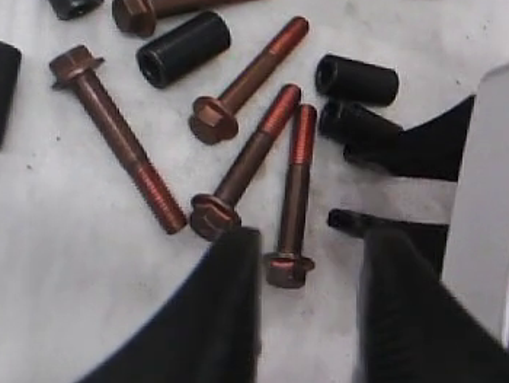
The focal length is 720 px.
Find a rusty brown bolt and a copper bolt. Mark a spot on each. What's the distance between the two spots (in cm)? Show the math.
Rusty brown bolt: pixel (287, 267), depth ≈ 26.2 cm
Copper bolt: pixel (74, 67), depth ≈ 24.3 cm
Offset in the image plane ≈ 10.1 cm
Depth offset = 26.2 - 24.3 = 1.9 cm
Total distance = √(offset in the image plane² + depth offset²) = √(10.1² + 1.9²) = 10.3 cm
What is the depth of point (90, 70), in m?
0.25
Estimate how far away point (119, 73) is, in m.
0.27
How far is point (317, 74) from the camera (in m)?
0.31
